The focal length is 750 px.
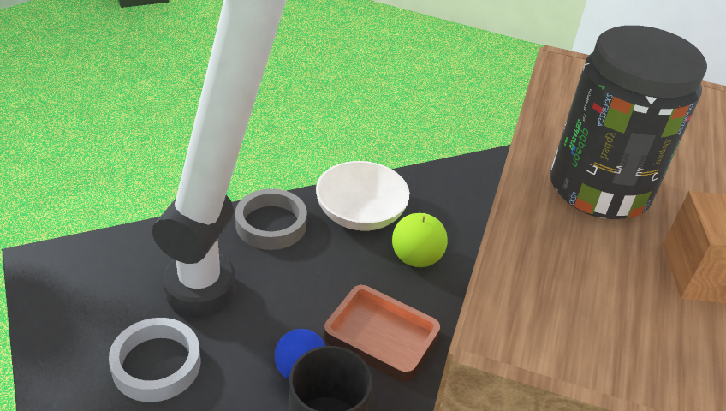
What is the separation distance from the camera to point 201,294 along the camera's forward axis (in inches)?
35.10

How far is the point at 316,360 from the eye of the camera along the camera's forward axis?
78.5cm

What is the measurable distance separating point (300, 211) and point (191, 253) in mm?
222

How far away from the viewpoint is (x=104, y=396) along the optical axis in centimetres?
81.9

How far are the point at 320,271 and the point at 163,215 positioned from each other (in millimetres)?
238

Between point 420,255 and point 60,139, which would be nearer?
point 420,255

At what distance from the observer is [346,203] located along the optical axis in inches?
42.40

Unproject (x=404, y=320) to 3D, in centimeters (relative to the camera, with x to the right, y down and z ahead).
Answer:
(5.1, 14.2, 92.7)

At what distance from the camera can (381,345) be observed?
896 millimetres

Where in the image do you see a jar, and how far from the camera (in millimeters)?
(627, 120), 508 millimeters

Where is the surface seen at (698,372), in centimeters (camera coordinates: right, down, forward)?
(21.0, 10.4, 47.1)

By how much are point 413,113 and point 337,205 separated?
177.1 cm

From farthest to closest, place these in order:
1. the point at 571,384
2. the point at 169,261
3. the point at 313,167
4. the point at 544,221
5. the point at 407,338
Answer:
the point at 313,167
the point at 169,261
the point at 407,338
the point at 544,221
the point at 571,384

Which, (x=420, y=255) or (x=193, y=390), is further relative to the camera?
(x=420, y=255)

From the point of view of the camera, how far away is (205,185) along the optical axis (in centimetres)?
77.8

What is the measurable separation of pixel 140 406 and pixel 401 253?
1.197 feet

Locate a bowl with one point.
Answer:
[362,194]

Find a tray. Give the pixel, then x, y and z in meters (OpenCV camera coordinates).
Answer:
(383, 332), at (0.024, 0.154, 0.910)

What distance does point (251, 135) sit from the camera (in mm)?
2617

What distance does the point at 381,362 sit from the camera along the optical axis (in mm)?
861
